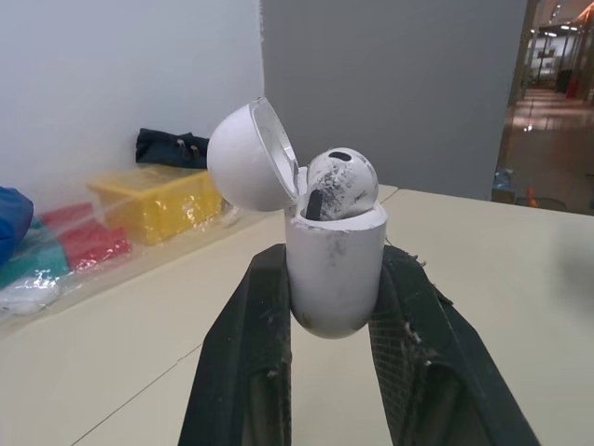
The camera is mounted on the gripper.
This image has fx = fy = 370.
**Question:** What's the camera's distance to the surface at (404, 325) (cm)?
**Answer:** 6 cm.

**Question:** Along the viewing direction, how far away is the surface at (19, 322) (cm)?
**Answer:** 34 cm.

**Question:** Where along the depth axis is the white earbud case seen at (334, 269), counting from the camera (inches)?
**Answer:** 3 in.

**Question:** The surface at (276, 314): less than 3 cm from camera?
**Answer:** No.

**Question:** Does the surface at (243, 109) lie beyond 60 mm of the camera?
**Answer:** Yes.

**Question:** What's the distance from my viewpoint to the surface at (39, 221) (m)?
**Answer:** 0.49 m.

